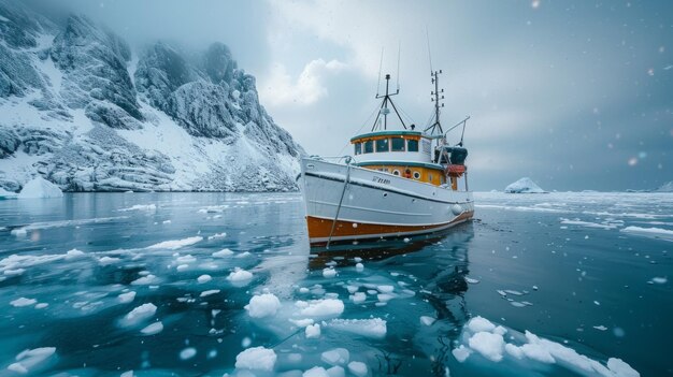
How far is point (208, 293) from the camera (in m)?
5.100
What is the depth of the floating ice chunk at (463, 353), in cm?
320.5
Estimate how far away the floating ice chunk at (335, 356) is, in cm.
315.4
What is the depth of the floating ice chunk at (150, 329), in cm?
366.1
